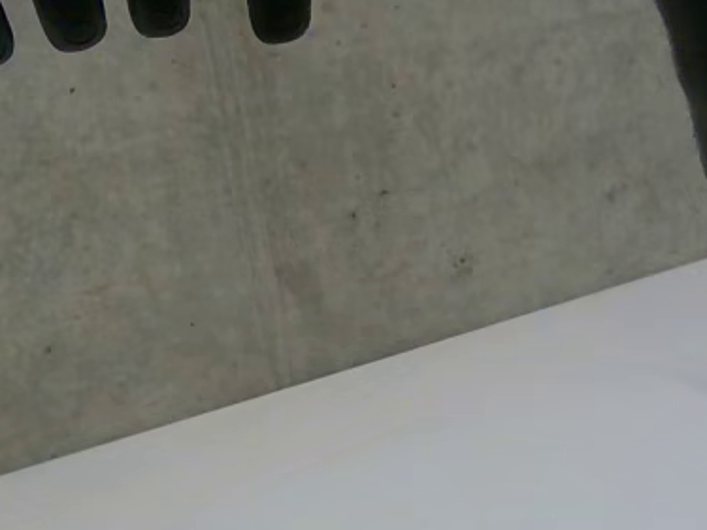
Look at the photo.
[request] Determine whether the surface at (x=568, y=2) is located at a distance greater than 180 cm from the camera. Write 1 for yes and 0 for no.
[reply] 0
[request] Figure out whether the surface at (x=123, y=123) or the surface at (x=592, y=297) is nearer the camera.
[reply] In this photo, of the surface at (x=592, y=297) and the surface at (x=123, y=123), the one closer to the camera is the surface at (x=123, y=123).
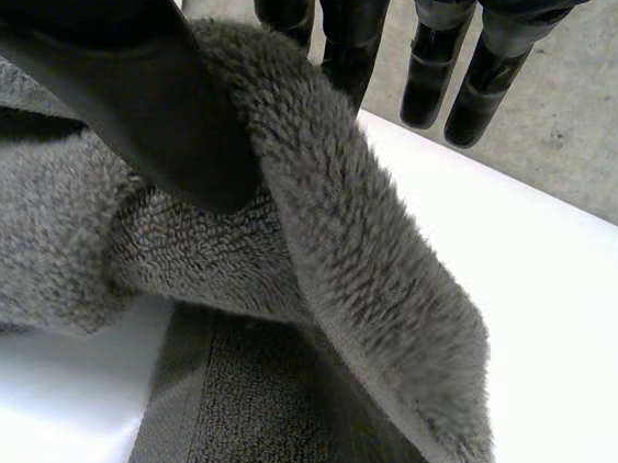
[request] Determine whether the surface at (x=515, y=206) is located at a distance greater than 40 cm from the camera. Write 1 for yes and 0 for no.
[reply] 1
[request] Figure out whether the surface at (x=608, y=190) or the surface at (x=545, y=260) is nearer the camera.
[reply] In this photo, of the surface at (x=545, y=260) and the surface at (x=608, y=190), the one closer to the camera is the surface at (x=545, y=260).
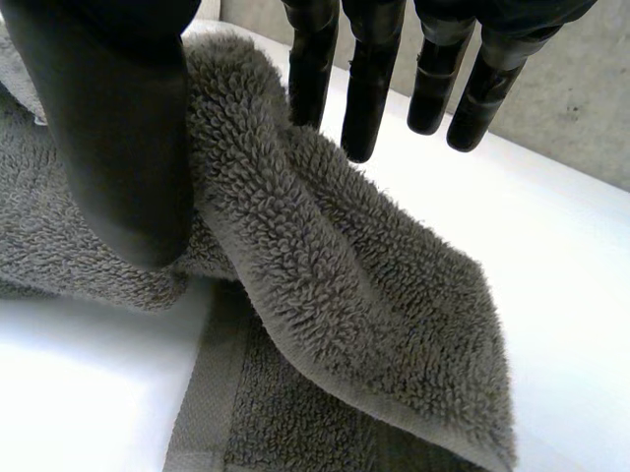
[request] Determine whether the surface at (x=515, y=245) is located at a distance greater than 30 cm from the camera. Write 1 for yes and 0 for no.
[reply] 1
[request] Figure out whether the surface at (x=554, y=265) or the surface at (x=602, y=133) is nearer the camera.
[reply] In this photo, of the surface at (x=602, y=133) and the surface at (x=554, y=265), the one closer to the camera is the surface at (x=554, y=265).
